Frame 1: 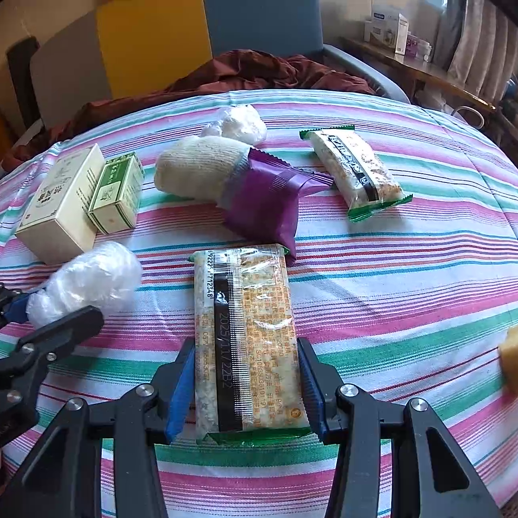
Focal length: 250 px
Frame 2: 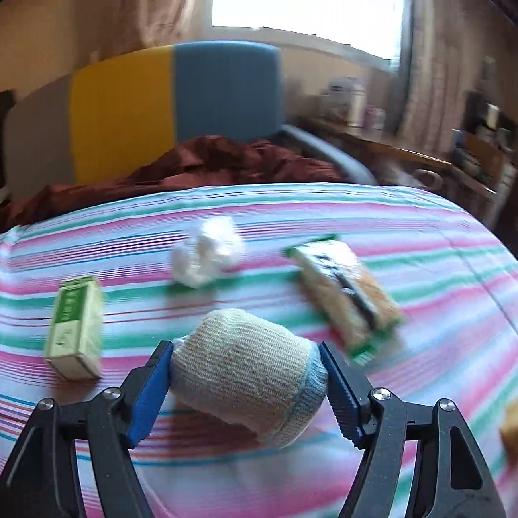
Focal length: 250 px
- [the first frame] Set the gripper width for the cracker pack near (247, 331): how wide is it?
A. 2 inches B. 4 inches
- A
